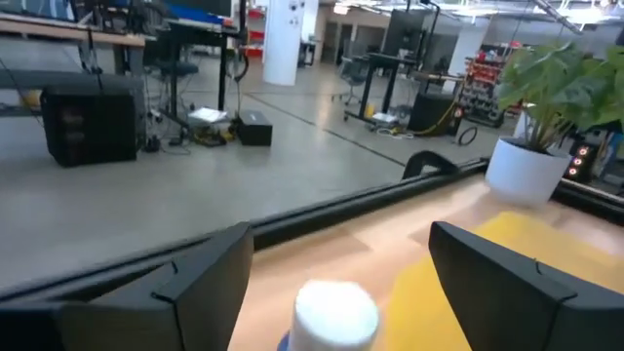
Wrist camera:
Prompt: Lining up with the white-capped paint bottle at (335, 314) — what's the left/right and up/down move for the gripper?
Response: 0.004 m to the left / 0.016 m down

